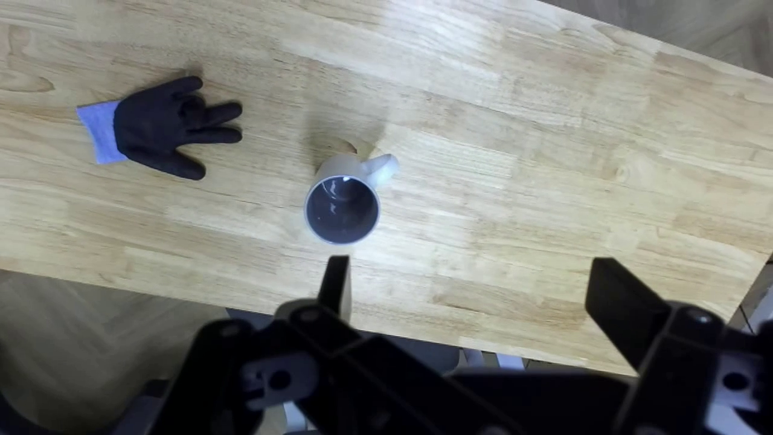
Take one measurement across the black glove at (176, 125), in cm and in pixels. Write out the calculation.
Physical size ≈ 11.0 cm
Edge pixels: (149, 167), (197, 95)
Size in the image = √((197 - 149)² + (167 - 95)²) = 87 px
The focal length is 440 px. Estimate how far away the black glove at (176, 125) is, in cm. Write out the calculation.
Depth = focal length × physical size / size in the image = 440 × 11.0 / 87 = 55.6 cm
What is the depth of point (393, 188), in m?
0.619
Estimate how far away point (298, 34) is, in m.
0.536
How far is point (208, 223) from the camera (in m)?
0.614
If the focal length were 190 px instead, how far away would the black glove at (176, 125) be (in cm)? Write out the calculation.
Depth = focal length × physical size / size in the image = 190 × 11.0 / 87 = 24.0 cm
